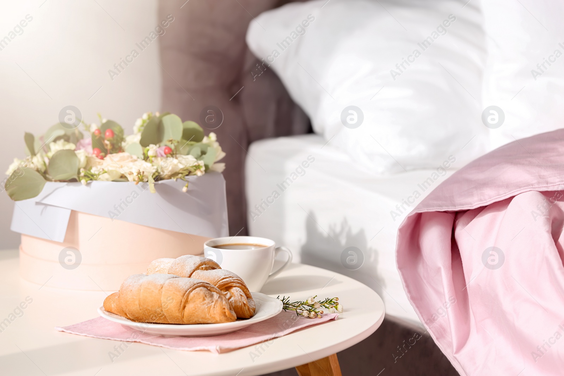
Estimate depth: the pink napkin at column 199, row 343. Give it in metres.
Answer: 0.706 metres
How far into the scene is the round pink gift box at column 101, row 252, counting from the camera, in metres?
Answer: 0.891 metres
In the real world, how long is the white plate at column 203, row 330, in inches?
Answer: 7.3 inches
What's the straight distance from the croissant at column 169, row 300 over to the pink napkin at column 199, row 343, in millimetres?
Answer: 54 millimetres
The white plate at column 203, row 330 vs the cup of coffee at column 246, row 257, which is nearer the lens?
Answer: The white plate
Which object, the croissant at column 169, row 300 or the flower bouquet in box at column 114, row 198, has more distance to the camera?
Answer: The flower bouquet in box
